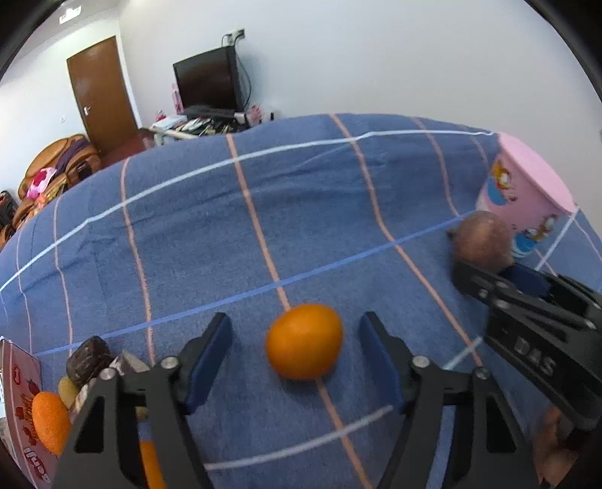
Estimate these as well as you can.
Input: Has the surface at (447,420) got more than 49 mm of space between it and the camera? (Y/N)
Output: Y.
Input: the surface at (129,229) further than 55 mm from cam
(Y/N)
Output: Y.
Input: Say the depth of the surface at (271,190). In millimeters, please.
Output: Around 150 mm.
Input: what depth is the surface at (427,260) at
In millimeters, please.
Output: Around 147 mm.
